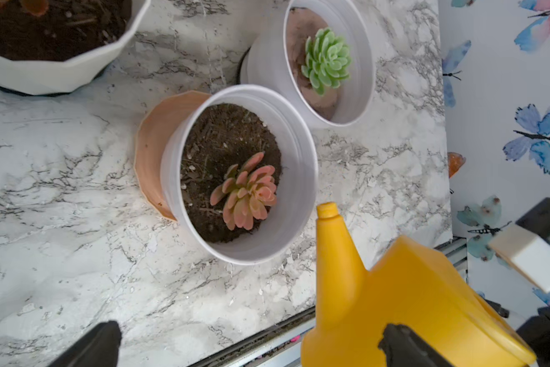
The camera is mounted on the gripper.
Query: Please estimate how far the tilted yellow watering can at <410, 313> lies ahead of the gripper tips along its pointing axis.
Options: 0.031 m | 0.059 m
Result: 0.059 m
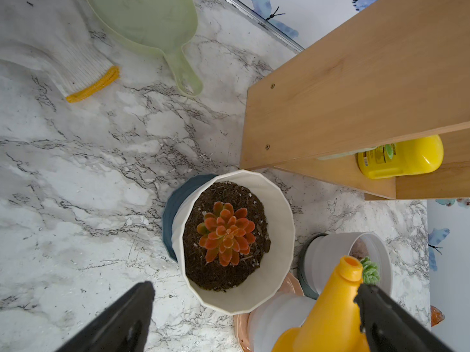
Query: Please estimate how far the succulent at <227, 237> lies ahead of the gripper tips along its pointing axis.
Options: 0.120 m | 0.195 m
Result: 0.120 m
